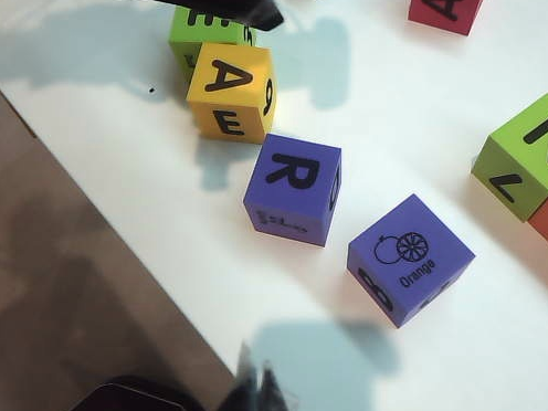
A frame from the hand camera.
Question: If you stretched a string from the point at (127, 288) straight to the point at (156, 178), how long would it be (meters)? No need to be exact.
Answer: approx. 0.82 m

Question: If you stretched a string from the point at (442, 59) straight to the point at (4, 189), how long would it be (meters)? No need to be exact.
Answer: approx. 1.20 m

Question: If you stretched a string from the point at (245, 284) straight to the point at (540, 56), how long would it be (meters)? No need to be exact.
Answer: approx. 0.29 m

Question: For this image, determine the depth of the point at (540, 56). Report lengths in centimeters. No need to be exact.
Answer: approx. 38 cm

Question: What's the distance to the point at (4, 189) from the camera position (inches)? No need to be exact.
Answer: approx. 51 in

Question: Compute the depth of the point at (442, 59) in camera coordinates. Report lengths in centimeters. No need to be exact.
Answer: approx. 39 cm

